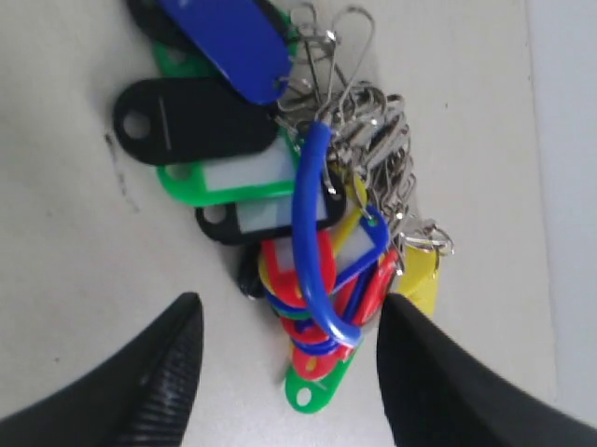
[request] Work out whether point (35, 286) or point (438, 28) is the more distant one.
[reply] point (438, 28)
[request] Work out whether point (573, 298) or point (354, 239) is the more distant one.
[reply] point (573, 298)
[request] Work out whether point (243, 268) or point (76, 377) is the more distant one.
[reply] point (243, 268)
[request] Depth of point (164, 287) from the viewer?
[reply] 13.7 cm
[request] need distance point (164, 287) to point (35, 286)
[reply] 3.5 cm
